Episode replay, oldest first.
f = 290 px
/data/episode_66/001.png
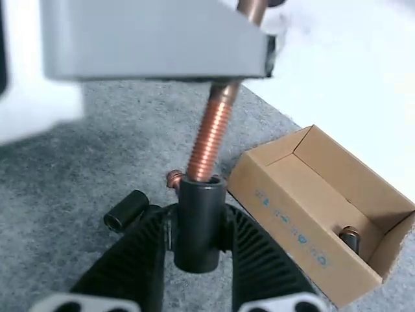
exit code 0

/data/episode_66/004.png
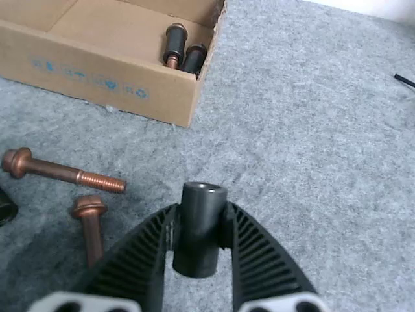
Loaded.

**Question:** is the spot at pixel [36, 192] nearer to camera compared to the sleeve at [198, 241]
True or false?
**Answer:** False.

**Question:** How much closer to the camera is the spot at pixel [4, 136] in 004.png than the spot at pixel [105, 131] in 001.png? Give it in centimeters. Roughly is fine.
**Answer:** 10 centimeters.

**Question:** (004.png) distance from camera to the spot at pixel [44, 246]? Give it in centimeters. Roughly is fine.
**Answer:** 17 centimeters.

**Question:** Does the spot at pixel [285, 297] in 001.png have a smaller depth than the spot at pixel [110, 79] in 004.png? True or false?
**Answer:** True.

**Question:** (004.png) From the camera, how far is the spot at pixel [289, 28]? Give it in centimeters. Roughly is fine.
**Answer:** 35 centimeters.

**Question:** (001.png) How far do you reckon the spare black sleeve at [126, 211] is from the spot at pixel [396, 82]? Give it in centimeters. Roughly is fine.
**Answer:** 37 centimeters.

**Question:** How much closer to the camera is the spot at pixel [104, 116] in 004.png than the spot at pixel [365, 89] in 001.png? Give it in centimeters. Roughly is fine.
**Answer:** 18 centimeters.

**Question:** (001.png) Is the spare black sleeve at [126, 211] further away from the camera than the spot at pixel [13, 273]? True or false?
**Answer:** True.

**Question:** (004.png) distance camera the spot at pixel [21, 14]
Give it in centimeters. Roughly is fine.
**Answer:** 23 centimeters.

